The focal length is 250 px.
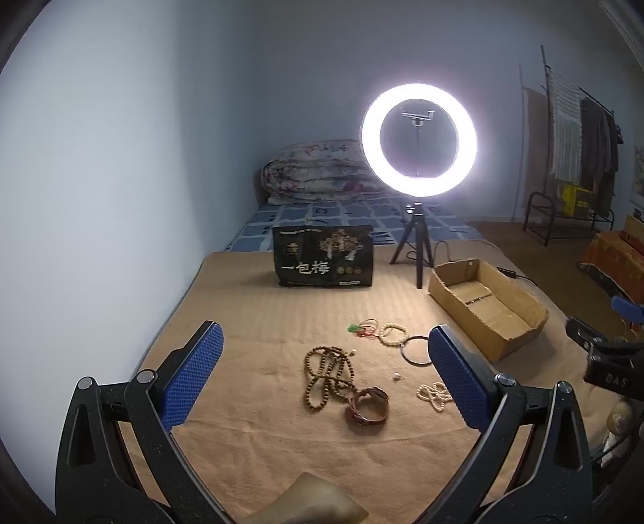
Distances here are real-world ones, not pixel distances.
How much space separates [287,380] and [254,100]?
1379 millimetres

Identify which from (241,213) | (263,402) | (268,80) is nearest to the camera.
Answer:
(263,402)

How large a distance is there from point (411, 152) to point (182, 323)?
0.638 m

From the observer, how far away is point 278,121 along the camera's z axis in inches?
60.76

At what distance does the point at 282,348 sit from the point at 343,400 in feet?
0.501

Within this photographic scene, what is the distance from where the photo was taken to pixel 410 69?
4.390ft

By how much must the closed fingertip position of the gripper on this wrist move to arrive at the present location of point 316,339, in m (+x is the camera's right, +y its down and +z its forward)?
(-0.012, 0.122, 0.311)

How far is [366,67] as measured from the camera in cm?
134.8

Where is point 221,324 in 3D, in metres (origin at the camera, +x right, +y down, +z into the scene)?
(-0.214, 0.147, 0.478)

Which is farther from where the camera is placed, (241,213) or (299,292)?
(241,213)

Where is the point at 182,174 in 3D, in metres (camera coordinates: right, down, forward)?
(-0.386, -0.220, 0.582)

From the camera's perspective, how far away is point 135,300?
1.286 feet

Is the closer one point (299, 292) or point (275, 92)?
point (299, 292)

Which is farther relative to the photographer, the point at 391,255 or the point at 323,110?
the point at 323,110

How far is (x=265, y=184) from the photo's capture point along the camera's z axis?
1.247 metres

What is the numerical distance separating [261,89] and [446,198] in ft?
5.228

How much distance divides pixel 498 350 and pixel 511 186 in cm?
211.5

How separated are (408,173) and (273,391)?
512mm

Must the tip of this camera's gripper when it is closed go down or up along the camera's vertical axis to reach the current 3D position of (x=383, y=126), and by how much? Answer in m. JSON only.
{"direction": "up", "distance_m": 0.314}

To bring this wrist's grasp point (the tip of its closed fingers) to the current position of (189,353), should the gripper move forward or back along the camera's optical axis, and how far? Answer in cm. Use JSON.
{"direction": "back", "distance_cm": 5.0}

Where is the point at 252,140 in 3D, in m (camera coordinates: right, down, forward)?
(-0.368, -0.596, 1.168)

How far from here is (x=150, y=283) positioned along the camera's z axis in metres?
0.447

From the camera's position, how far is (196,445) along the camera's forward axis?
0.239 metres

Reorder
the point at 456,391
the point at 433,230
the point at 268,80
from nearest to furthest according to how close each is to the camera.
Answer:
the point at 456,391 → the point at 433,230 → the point at 268,80

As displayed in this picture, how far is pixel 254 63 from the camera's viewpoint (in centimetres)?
110.0

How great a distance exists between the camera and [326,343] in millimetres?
432

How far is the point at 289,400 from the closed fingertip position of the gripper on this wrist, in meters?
0.273
